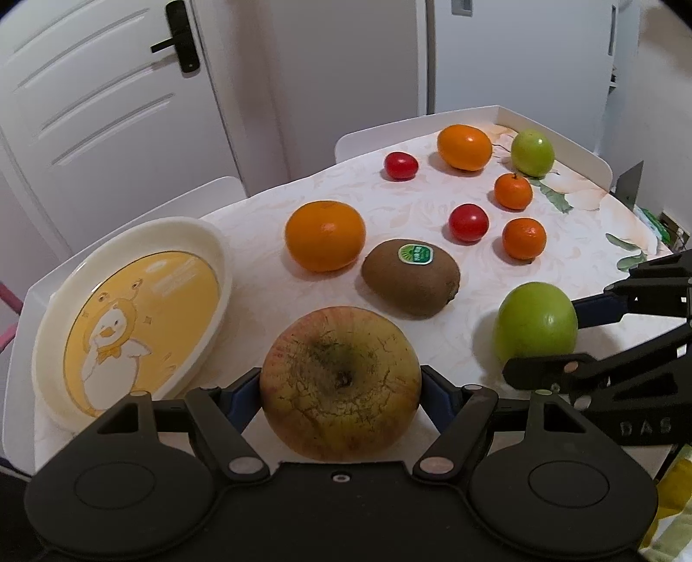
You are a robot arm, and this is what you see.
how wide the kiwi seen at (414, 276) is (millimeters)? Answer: 59mm
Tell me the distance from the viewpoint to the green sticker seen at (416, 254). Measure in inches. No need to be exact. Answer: 7in
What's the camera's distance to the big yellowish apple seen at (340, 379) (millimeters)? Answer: 119mm
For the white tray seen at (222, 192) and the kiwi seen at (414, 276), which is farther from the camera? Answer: The white tray
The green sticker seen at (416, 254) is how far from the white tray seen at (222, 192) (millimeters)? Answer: 205mm
